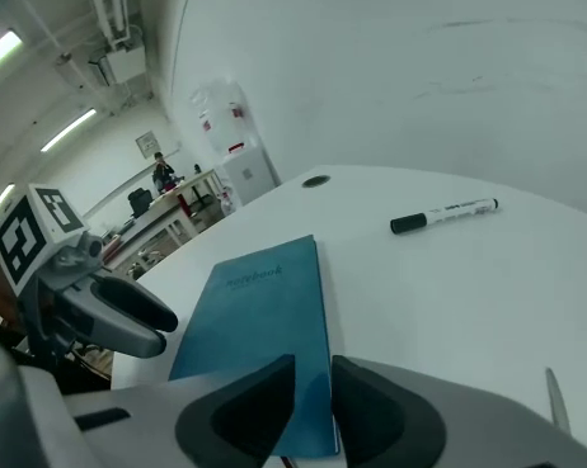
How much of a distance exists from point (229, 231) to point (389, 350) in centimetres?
34.8

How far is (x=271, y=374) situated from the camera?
7.6 centimetres

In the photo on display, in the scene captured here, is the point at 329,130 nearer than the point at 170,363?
No

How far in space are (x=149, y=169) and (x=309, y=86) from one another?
4.707 metres

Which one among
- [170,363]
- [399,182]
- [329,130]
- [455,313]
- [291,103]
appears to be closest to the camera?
[455,313]

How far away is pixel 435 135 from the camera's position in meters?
0.404

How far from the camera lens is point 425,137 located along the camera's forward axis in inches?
16.99

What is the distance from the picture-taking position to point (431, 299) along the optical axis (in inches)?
4.85

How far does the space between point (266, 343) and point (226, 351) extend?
37mm

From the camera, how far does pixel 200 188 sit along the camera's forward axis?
13.621 ft

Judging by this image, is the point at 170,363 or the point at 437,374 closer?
the point at 437,374

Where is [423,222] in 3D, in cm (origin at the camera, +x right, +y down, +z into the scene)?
(14.3, -1.6, 18.5)

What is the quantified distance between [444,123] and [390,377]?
22.39 inches

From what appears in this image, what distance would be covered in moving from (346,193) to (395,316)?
0.252m

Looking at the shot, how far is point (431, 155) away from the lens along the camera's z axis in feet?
1.445

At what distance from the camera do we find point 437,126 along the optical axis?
387 millimetres

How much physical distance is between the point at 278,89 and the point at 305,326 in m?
1.015

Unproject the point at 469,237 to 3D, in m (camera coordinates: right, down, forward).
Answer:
(0.183, -0.002, 0.155)

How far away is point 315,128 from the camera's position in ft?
2.524

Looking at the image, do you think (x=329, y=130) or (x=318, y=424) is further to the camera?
(x=329, y=130)

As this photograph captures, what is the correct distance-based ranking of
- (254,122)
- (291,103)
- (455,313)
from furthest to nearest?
(254,122), (291,103), (455,313)

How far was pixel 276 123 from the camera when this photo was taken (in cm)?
97.7

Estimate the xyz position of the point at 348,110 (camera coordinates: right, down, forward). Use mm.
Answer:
(178, -426, 593)
